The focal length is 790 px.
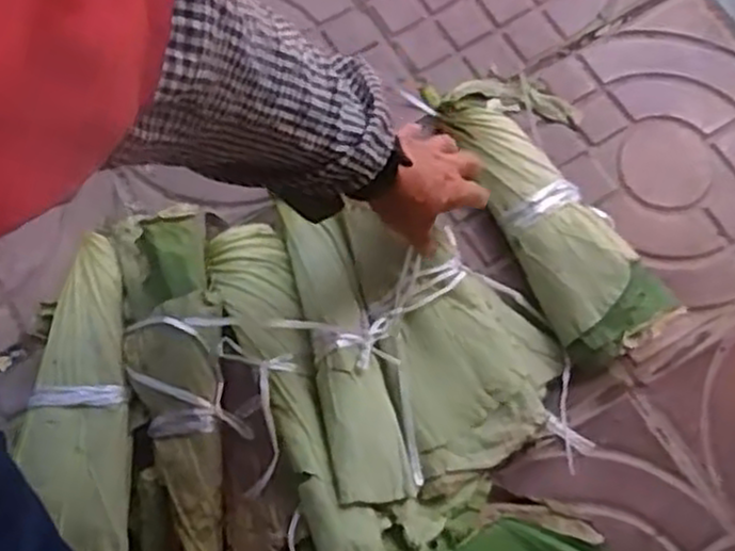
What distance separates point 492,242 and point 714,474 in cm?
28.3

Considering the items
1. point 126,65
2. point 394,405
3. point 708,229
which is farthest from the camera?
point 708,229

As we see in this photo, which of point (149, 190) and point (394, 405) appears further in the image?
point (149, 190)

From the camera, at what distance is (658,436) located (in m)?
0.740

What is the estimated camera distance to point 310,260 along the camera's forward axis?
68.5 cm

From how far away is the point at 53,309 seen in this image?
71.4cm

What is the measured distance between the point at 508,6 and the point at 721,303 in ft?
1.202

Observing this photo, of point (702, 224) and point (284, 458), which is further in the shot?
point (702, 224)

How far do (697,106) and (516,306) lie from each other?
291mm

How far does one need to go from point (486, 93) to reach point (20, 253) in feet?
1.613

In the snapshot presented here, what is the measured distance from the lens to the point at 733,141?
32.80 inches

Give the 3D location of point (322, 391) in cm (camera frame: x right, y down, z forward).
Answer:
(-3.6, 9.3, 62.0)

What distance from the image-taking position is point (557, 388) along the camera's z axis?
2.402 ft

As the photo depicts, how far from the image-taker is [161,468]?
0.643 meters

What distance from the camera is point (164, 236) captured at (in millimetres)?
644

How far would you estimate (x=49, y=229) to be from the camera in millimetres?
738

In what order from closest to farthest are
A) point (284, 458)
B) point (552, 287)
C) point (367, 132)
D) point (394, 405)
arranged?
1. point (367, 132)
2. point (284, 458)
3. point (394, 405)
4. point (552, 287)

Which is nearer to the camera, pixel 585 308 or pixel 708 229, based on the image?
pixel 585 308

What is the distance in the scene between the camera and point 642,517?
71.5 cm

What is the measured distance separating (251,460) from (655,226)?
17.76 inches

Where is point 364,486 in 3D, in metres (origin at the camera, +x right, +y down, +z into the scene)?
(-0.003, 0.160, 0.592)

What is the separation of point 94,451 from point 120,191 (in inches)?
10.62

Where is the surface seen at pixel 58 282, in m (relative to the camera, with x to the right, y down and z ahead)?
(-0.296, 0.007, 0.722)
